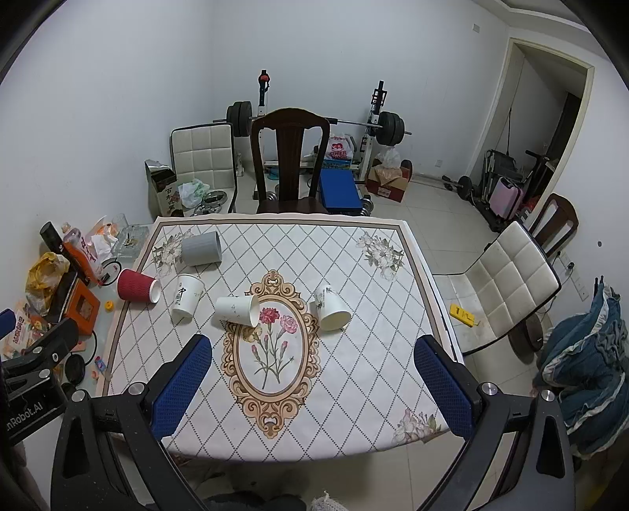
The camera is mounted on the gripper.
Question: Check whether the distance from the camera to the barbell rack @ (374, 110) exceeds 70cm. Return a boolean.
Answer: true

Question: Which is nearer to us in this shot, the white padded chair @ (499, 283) or the grey cup @ (201, 248)?
Answer: grey cup

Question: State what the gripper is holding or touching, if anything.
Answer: Nothing

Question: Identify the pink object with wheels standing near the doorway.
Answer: It is a suitcase.

Question: What's the depth of the white cup @ (237, 311) in this frame in centimetres? Round it. Number only.
Answer: 49

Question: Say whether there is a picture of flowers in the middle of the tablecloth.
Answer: Yes, the middle of the tablecloth shows pink and red flowers.

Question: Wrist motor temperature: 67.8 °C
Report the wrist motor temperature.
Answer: 67.8 °C

